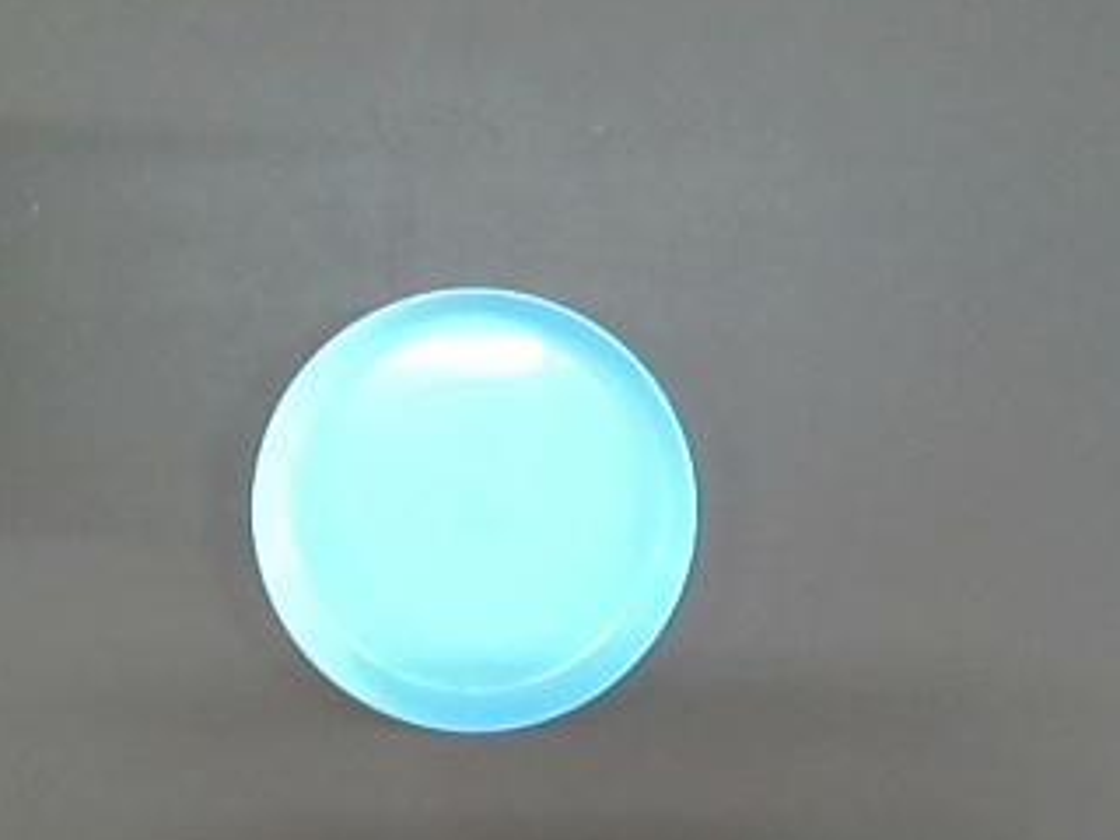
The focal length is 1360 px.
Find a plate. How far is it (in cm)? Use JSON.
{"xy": [474, 481], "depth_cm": 57.4}
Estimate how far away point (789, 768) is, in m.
0.593
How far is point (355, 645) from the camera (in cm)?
57.9
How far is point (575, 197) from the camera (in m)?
0.560
